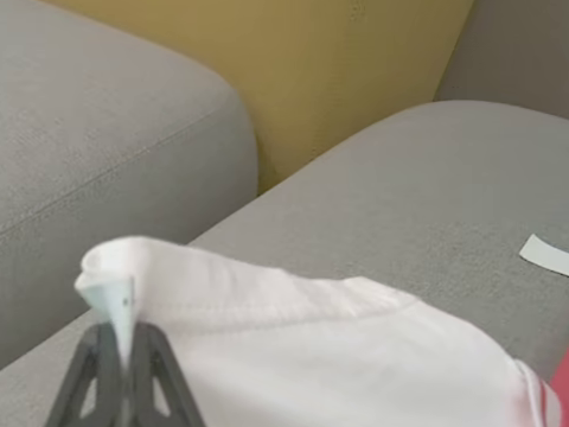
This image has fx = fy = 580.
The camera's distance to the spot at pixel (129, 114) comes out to 20 in.
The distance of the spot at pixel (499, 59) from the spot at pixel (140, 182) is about 22 in.
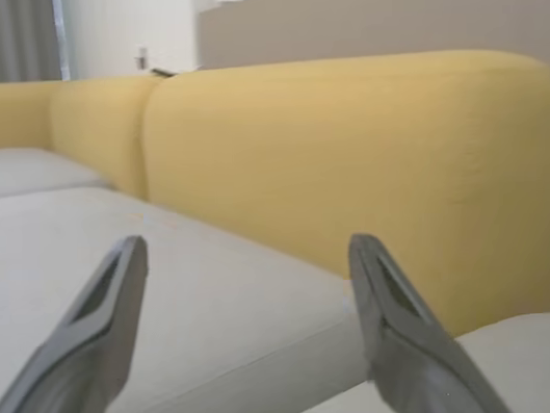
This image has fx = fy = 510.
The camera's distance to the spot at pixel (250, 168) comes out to 42 in.
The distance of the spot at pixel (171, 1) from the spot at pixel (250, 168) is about 45 in.
